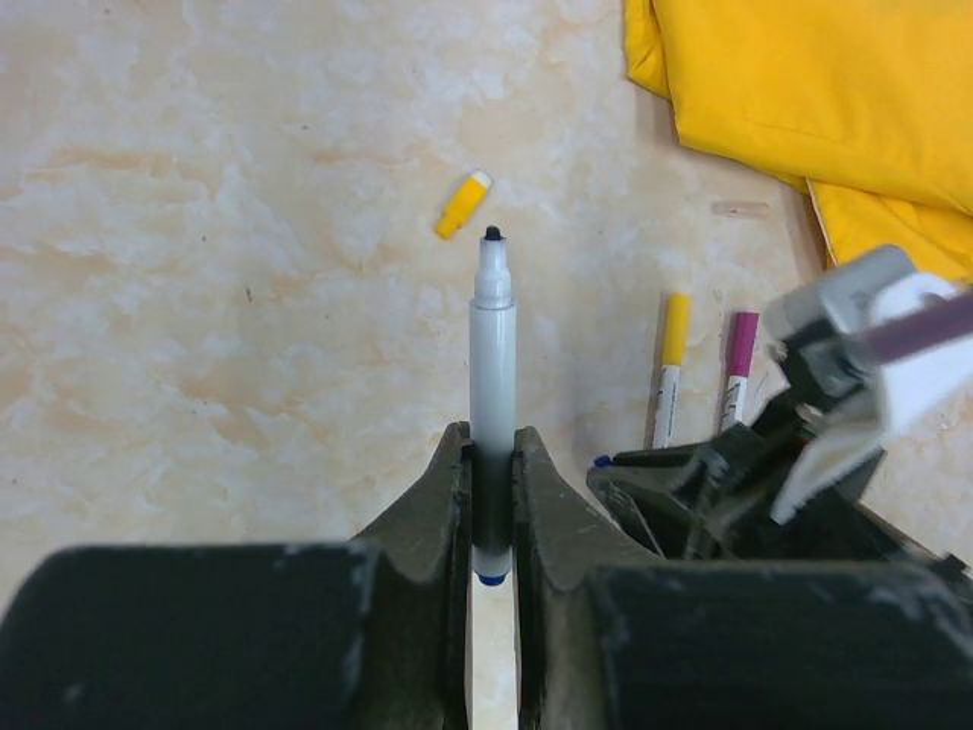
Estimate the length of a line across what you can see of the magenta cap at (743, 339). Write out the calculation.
Real span ≈ 3.7 cm
Edge pixels: (738, 374), (747, 312)
Span in the image = sqrt((747 - 738)^2 + (374 - 312)^2) = 63 px
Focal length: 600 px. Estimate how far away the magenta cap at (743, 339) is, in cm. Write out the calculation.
Distance from the camera = focal length * real span / span in the image = 600 * 3.7 / 63 = 35.2 cm
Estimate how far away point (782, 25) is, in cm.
33.8
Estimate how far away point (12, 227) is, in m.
0.27
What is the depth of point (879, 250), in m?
0.16
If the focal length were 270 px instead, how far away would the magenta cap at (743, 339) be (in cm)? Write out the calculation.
Distance from the camera = focal length * real span / span in the image = 270 * 3.7 / 63 = 15.9 cm
